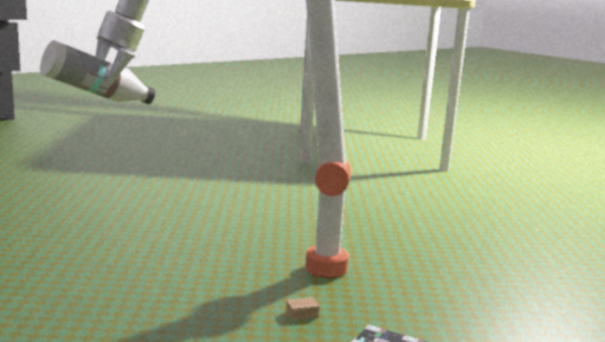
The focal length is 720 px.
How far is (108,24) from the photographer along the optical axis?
118.2 centimetres

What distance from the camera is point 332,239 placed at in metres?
1.229

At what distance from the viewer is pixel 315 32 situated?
1.143 m

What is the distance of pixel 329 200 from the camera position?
1.210 m

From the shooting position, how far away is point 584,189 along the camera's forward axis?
1873 millimetres

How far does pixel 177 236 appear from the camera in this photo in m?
1.384

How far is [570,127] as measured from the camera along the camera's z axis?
106.25 inches

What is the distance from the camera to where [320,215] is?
122.6 cm

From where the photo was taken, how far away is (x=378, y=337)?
1013 mm
